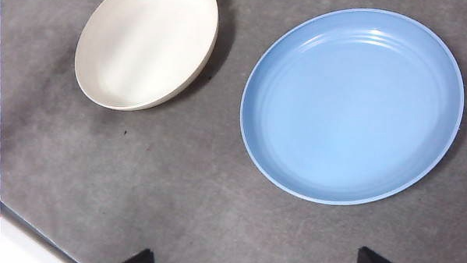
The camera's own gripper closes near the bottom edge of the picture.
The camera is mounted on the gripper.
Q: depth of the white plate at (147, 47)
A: about 17.8 inches
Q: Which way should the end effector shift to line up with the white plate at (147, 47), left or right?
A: left
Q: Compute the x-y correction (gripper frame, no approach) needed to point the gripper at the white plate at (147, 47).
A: left: 5.4 inches, up: 2.4 inches
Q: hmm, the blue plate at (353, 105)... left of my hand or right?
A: right
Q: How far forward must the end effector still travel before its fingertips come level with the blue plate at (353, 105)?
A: about 9.5 inches
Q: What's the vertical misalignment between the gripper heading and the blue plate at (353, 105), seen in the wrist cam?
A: up: 0.4 inches
